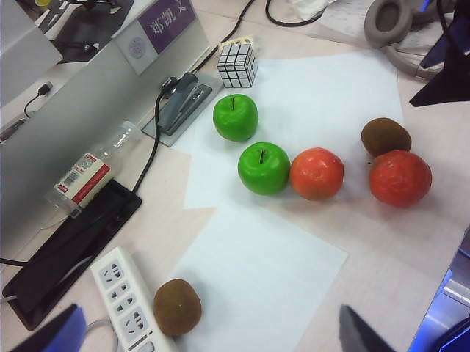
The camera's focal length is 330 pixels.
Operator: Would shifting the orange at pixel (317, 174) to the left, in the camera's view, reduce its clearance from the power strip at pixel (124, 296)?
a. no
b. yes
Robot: b
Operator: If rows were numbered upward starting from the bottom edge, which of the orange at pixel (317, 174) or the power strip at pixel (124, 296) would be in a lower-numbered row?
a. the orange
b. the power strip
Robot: b
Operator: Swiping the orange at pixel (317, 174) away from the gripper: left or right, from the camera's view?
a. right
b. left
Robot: a
